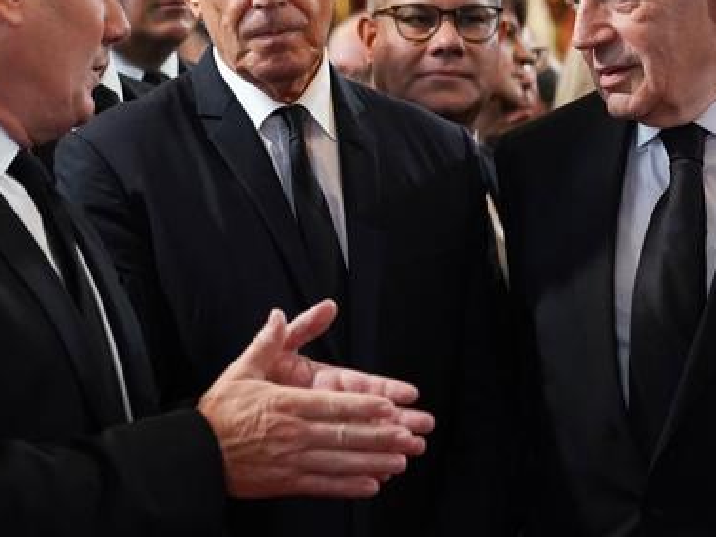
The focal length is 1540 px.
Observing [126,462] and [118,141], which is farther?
[118,141]

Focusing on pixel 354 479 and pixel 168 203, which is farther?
pixel 168 203

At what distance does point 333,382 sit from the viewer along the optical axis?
6.57ft

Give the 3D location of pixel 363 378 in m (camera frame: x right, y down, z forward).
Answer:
(0.01, 0.14, 2.00)

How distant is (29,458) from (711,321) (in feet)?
3.41

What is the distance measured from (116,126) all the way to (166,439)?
2.60ft

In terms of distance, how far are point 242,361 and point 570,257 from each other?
73 cm

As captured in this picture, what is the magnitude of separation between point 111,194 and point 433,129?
23.3 inches

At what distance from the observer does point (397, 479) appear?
2495 millimetres

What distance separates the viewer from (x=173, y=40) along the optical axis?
12.2 ft

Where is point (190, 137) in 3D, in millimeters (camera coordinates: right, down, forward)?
(-271, -213, 2499)

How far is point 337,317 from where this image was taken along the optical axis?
8.02 ft

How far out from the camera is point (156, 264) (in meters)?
2.42

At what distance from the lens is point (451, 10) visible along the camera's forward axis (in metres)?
3.43

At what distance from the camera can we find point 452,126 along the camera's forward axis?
8.88 feet

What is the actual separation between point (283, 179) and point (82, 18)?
1.82ft

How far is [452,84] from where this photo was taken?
11.2ft

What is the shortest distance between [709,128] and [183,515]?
1088 mm

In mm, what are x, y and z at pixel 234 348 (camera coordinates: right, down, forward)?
(-192, 124, 2404)

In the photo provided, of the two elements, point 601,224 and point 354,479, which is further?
point 601,224

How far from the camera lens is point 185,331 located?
240 centimetres
